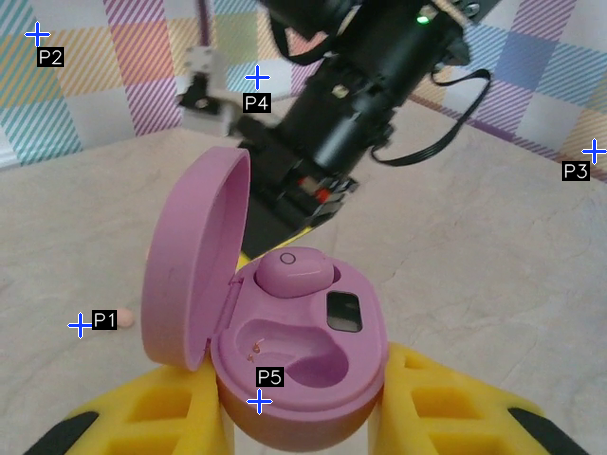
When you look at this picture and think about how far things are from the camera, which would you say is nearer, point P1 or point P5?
Point P5
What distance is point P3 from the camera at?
0.665 metres
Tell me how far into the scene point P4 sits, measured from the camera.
0.748 metres
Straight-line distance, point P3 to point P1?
0.838 metres
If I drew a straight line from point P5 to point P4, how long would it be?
0.762 metres
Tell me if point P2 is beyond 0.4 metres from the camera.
Yes
